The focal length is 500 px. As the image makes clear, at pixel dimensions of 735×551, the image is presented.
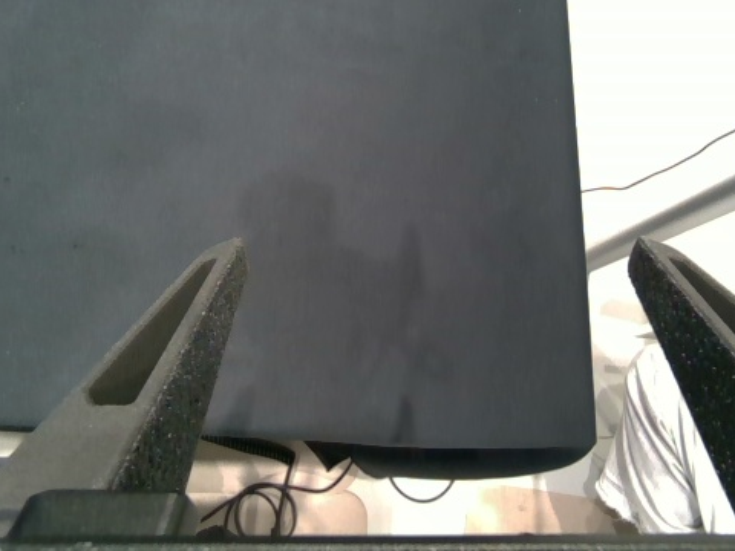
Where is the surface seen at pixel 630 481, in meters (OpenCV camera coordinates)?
(0.508, 0.398, 0.929)

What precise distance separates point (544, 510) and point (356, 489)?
43.9 cm

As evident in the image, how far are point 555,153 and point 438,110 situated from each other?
10.8 cm

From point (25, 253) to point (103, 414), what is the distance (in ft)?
0.933

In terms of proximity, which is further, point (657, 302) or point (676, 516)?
point (676, 516)

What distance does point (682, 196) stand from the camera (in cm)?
77.8

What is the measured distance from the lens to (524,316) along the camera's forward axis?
372 mm

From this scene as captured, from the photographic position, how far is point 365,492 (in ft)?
3.399

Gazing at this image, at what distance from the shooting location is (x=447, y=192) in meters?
0.386

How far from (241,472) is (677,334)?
103.5 cm

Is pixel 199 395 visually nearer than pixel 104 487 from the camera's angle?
No

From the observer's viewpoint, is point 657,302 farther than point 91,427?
Yes

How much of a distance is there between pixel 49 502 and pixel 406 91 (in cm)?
39.0

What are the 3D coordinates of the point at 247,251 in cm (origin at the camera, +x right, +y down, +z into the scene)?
(-8.0, -1.6, 33.8)

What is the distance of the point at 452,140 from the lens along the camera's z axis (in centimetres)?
40.0

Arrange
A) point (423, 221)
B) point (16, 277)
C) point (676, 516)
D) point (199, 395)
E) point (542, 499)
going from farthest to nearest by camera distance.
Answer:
1. point (542, 499)
2. point (676, 516)
3. point (423, 221)
4. point (16, 277)
5. point (199, 395)

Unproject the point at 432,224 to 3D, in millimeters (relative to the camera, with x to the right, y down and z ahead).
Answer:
(50, -39, 375)

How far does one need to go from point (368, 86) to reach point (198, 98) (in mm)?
128

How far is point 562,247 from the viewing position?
1.299 feet

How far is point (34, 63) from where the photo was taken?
339 mm

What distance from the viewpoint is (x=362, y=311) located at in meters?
0.345

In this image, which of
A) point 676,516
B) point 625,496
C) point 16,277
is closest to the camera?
point 16,277

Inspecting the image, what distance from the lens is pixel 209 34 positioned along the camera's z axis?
1.228 feet
